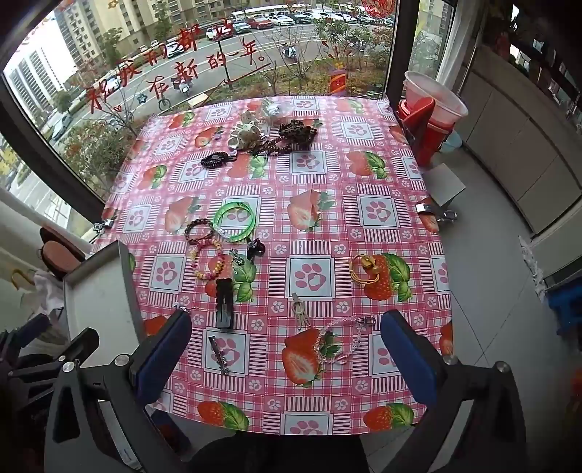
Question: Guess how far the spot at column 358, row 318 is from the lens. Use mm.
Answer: It's roughly 315 mm from the lens.

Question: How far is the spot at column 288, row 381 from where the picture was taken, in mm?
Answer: Somewhere near 286 mm.

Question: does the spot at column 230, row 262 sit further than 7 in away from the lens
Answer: Yes.

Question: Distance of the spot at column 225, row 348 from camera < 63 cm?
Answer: Yes.

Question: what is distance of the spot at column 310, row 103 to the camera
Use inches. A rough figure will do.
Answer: Looks like 21 in.

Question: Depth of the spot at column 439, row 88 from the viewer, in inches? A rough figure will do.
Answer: 31 in from the camera.

